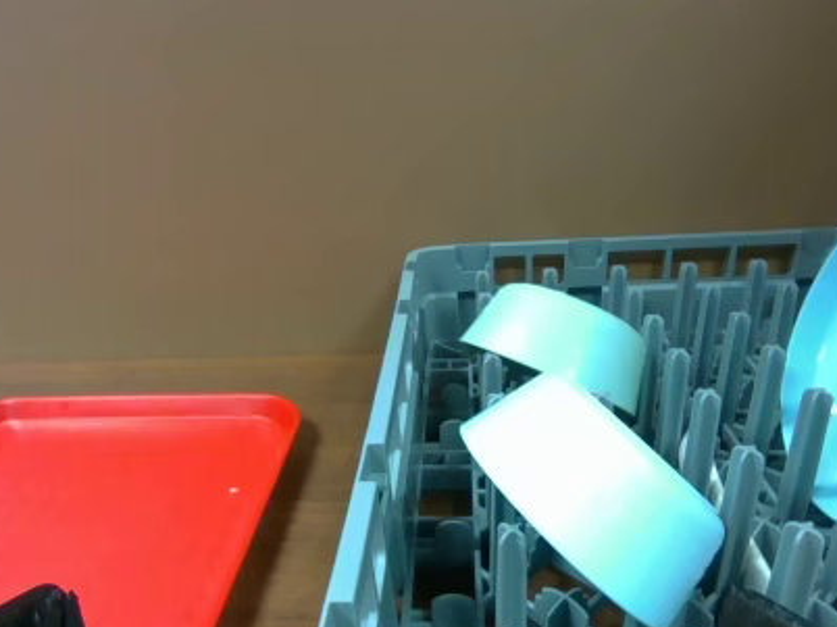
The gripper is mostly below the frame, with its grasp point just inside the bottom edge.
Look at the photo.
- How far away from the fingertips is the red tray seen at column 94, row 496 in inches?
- approximately 16.3 inches
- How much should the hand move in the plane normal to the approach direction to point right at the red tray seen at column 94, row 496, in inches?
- left: 8.0 inches; down: 7.6 inches
